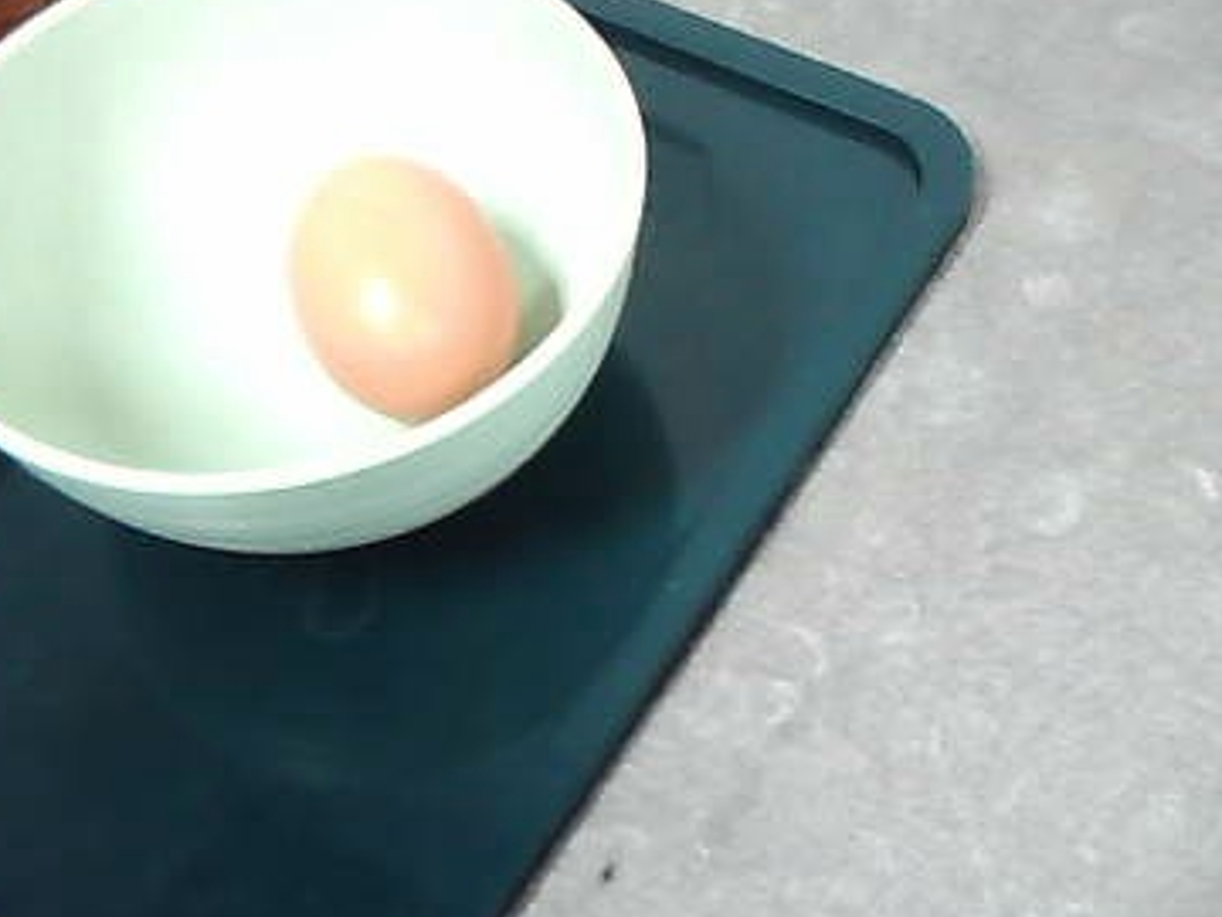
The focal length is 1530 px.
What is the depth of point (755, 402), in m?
0.320
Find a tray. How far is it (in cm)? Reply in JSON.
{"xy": [310, 830], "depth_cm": 27.6}
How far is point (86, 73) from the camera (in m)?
0.297
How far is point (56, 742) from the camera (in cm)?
28.5
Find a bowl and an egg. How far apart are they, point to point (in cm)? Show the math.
Bowl: at (140, 354), depth ≈ 30.8 cm
Egg: at (402, 290), depth ≈ 28.3 cm
Difference across the image ≈ 5.8 cm
Depth difference = 30.8 - 28.3 = 2.5 cm
Distance = √(difference across the image² + depth difference²) = √(5.8² + 2.5²) = 6.3 cm
